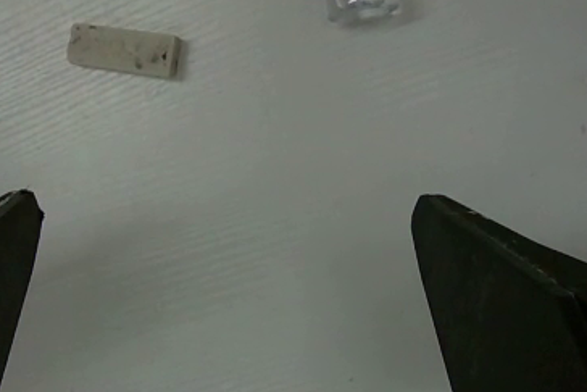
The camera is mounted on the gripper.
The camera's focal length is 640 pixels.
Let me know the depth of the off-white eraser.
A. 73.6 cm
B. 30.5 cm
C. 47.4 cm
B.
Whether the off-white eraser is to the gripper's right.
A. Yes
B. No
B.
